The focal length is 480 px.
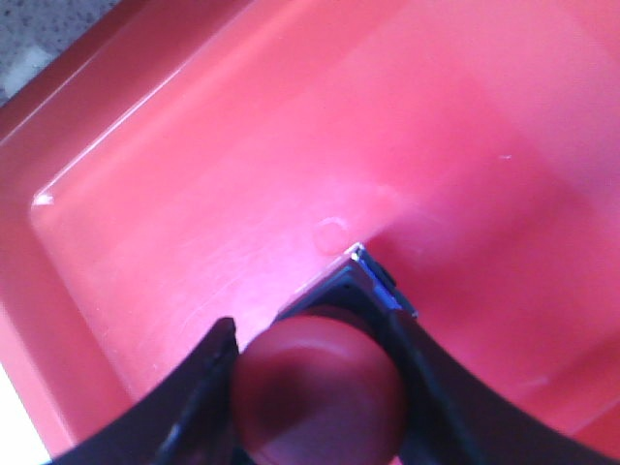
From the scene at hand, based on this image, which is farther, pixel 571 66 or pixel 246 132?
pixel 246 132

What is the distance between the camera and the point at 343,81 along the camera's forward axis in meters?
0.201

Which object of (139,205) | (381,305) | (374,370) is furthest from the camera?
(139,205)

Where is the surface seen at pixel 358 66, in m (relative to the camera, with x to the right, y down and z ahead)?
(0.022, -0.065, 0.201)

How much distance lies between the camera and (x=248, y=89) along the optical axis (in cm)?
21.2

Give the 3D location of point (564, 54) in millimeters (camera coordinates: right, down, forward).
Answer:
(97, -63, 182)

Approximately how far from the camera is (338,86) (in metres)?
0.202

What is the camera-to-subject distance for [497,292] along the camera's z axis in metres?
0.179

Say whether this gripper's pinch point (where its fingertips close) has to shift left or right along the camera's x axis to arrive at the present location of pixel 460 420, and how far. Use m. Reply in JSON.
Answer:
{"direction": "right", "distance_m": 0.019}

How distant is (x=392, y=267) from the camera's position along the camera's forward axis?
189mm

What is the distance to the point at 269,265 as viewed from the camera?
0.201m

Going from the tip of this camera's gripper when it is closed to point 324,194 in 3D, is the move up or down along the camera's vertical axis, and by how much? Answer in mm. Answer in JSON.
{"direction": "up", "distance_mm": 43}

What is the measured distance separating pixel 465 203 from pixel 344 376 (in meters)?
0.118

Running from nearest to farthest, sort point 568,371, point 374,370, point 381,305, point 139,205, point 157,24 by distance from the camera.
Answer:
point 374,370 < point 381,305 < point 568,371 < point 157,24 < point 139,205

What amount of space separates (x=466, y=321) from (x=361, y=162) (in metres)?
0.074

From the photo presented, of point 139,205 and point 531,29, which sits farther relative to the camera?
point 139,205

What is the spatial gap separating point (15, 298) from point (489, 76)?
21.6 cm

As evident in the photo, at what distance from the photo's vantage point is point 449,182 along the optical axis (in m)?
0.187

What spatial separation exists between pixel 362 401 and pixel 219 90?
16.6 cm

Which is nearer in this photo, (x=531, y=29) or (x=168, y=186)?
(x=531, y=29)

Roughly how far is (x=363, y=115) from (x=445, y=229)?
57 mm

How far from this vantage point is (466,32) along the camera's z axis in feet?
0.629

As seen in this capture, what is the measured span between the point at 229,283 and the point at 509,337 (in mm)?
113

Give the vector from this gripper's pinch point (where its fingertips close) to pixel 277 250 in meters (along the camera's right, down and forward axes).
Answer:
(-0.016, -0.020, 0.084)

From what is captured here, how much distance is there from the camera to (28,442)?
0.729ft

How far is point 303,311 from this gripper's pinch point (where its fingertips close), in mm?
13

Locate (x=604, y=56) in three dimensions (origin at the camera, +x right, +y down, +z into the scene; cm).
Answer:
(11.1, -6.1, 17.9)
